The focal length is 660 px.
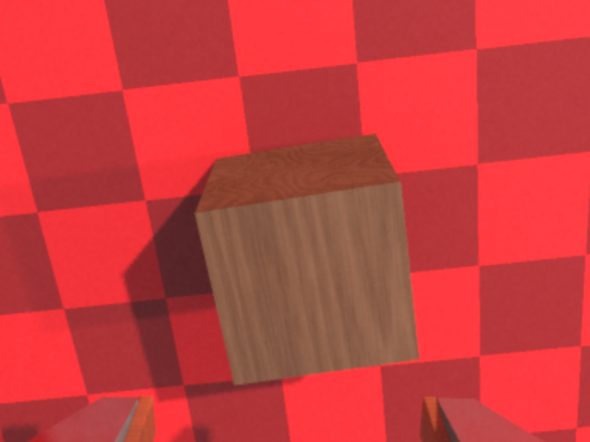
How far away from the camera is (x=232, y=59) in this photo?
0.555 ft

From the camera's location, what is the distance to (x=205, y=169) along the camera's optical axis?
0.589ft

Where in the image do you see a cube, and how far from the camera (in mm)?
[309,259], 142 mm

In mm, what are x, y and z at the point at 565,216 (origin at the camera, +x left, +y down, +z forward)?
(-76, -1, 185)

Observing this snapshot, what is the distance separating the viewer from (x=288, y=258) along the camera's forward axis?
0.465 ft

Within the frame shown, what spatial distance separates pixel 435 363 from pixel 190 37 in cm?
11.8

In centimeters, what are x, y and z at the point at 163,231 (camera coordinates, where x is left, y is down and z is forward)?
(3.7, 0.3, 18.6)

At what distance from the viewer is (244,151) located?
6.99 inches

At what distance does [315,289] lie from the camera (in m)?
0.144

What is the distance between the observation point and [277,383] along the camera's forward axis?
0.669ft

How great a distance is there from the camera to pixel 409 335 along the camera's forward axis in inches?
5.85

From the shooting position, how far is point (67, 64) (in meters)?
0.169
